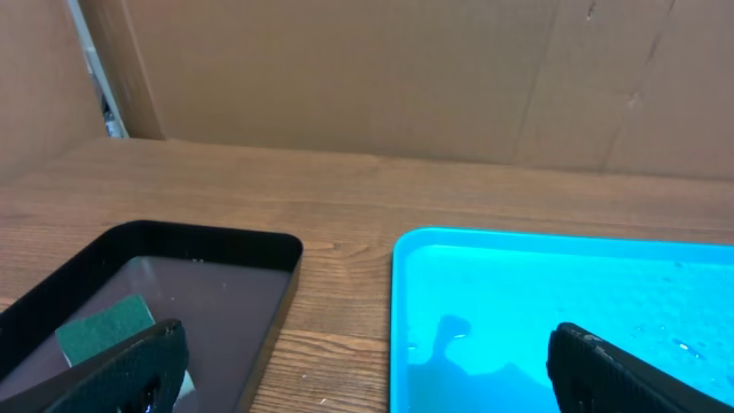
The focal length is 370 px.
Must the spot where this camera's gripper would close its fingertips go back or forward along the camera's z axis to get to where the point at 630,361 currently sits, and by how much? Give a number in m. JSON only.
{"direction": "back", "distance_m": 0.026}

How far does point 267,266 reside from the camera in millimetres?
358

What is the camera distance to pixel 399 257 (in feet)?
1.21

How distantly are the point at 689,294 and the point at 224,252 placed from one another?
442mm

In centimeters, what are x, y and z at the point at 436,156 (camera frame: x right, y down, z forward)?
(11.2, -8.4, 60.7)

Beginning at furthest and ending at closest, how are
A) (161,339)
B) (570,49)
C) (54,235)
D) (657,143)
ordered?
(657,143)
(570,49)
(54,235)
(161,339)

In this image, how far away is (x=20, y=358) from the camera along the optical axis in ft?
0.86

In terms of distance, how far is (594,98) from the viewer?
0.53 m

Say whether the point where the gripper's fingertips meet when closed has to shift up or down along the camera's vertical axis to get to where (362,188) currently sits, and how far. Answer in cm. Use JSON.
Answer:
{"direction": "up", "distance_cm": 6.0}

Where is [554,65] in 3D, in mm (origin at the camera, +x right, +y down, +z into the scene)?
(257, -195, 509)

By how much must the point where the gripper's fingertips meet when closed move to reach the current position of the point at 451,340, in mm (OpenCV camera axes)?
(68, 71, 201)

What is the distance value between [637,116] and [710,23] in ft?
0.42

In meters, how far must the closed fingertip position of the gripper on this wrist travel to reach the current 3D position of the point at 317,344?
0.21

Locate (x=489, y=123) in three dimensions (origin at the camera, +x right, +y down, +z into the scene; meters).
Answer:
(0.184, -0.128, 0.564)

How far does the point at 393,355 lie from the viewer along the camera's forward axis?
263mm

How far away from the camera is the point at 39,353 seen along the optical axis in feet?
0.89

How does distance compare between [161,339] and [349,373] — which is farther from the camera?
[349,373]

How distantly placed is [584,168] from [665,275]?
261mm

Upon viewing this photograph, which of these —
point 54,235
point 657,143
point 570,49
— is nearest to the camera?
point 54,235

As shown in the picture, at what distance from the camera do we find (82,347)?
244mm

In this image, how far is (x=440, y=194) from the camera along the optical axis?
507 mm

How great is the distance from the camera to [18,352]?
0.26m

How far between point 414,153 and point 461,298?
32.4 centimetres

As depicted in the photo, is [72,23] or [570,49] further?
[72,23]

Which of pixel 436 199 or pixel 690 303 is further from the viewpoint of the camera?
pixel 436 199

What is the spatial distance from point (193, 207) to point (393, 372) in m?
0.34

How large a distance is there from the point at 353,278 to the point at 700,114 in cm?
55.3
